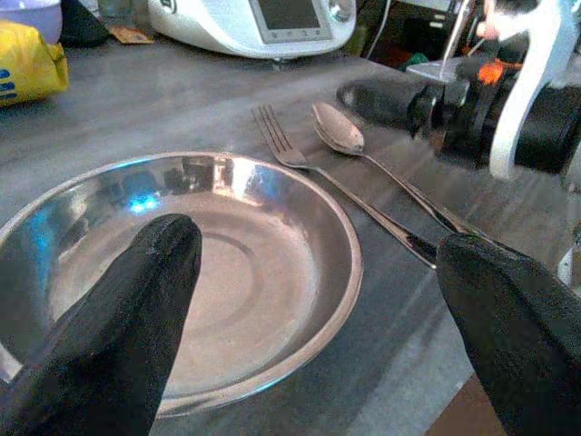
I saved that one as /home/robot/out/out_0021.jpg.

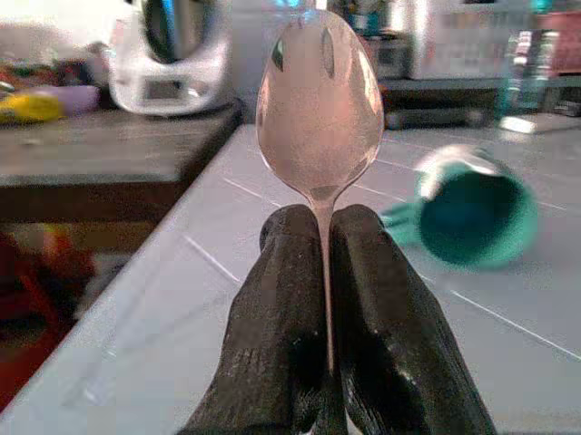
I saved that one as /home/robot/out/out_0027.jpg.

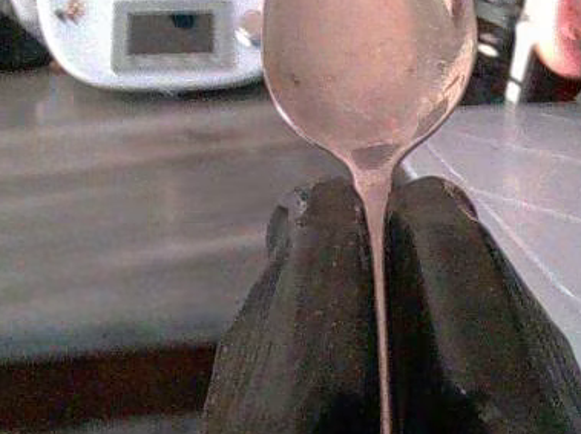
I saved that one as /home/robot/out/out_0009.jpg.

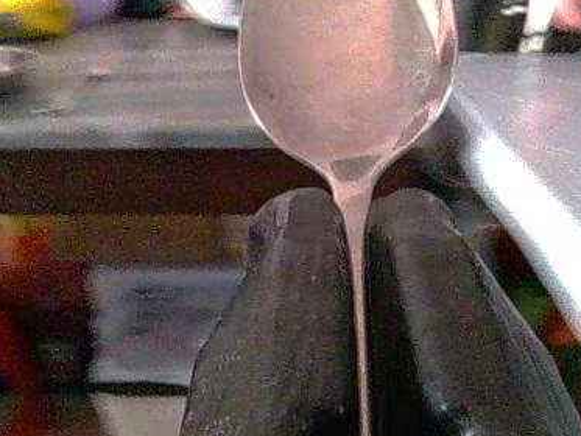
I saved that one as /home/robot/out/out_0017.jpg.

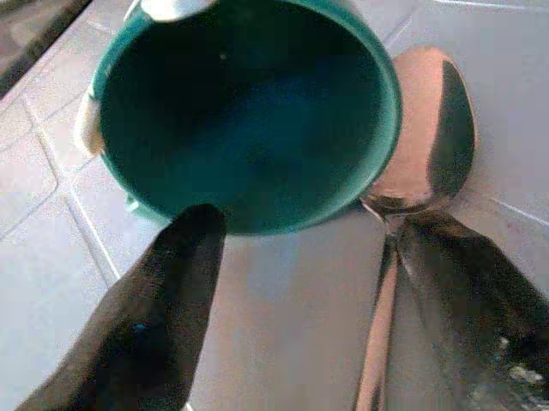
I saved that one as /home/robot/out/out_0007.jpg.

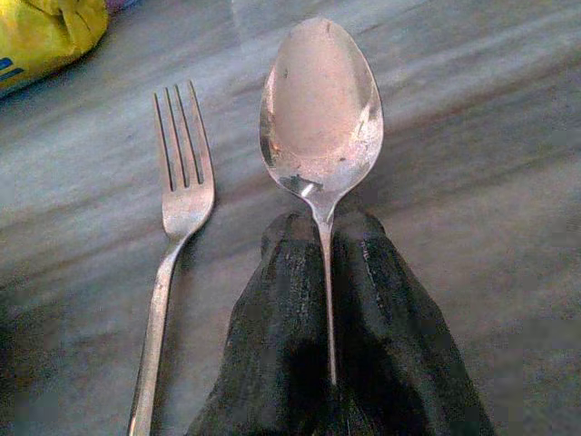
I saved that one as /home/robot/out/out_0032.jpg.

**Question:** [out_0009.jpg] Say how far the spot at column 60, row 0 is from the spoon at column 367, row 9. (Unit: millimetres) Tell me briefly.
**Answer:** Best guess: 617 millimeters.

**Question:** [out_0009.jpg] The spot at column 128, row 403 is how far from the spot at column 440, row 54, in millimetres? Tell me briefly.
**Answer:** Approximately 268 millimeters.

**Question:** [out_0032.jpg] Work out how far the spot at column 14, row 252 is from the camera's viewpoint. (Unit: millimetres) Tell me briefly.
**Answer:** I'd say 156 millimeters.

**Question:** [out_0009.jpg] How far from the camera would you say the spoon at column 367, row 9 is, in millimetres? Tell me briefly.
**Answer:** Roughly 116 millimeters from the viewpoint.

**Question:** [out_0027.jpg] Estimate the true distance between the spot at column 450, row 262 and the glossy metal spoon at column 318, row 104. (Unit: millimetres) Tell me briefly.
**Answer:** That's roughly 201 millimeters.

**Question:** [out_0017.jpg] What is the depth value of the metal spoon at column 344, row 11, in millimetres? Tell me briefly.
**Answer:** The camera is 115 millimeters from the metal spoon at column 344, row 11.

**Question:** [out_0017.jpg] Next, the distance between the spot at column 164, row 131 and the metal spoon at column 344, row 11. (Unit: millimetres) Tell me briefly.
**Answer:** The distance is about 431 millimeters.

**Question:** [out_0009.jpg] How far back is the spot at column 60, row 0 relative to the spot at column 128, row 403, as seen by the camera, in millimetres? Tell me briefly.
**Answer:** 324 millimeters.

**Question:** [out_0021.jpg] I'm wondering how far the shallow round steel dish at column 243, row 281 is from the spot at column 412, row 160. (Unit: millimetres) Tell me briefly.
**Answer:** Around 200 millimeters.

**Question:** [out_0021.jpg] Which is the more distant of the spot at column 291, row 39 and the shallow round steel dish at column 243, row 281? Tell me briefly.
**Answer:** That's the spot at column 291, row 39.

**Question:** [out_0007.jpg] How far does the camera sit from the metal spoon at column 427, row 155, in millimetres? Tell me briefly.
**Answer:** The depth is 110 millimeters.

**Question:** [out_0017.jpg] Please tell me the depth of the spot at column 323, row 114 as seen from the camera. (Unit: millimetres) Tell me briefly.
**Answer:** 116 millimeters from the camera.

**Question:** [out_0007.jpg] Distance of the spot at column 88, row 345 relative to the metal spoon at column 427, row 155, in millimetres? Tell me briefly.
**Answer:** The distance is about 103 millimeters.

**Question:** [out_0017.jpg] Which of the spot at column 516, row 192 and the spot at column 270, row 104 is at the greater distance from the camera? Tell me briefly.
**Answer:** The spot at column 516, row 192 is further.

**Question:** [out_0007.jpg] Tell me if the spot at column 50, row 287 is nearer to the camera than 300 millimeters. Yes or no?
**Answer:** Yes.

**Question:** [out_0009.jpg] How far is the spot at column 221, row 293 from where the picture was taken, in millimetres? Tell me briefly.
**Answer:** Looks like 318 millimeters.

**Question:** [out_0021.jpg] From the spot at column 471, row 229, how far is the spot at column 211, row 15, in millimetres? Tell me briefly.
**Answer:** Close to 376 millimeters.

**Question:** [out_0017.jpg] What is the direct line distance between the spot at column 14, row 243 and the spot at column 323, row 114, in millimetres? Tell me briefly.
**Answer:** I get 1157 millimeters.

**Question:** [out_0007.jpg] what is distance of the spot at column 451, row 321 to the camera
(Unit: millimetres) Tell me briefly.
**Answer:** About 73 millimeters.

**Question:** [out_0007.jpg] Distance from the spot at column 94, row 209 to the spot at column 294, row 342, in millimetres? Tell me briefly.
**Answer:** My estimate is 115 millimeters.

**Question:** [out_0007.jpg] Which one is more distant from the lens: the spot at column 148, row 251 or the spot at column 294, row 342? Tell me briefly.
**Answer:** I'd go with the spot at column 294, row 342.

